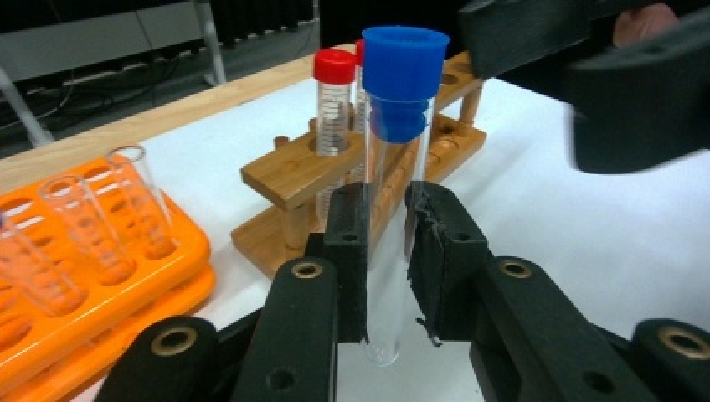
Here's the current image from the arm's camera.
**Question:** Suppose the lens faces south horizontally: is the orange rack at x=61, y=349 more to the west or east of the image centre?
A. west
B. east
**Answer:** B

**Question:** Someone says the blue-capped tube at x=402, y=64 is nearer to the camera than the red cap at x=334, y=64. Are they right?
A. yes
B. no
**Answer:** A

